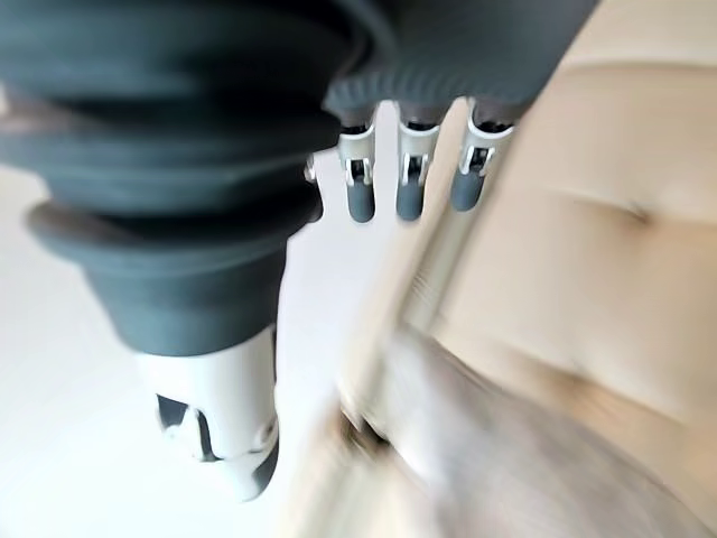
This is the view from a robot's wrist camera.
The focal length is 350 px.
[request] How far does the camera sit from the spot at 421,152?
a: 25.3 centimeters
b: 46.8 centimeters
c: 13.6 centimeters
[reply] c
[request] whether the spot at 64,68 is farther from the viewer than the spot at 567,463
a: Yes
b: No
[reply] b
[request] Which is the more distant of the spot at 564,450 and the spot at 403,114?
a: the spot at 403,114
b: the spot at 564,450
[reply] b
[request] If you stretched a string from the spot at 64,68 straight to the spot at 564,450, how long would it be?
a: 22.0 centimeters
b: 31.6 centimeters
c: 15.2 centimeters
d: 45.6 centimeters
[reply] d
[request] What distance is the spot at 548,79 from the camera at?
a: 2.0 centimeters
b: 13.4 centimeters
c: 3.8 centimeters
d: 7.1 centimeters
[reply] d
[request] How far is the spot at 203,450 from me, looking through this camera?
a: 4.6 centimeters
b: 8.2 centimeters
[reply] b
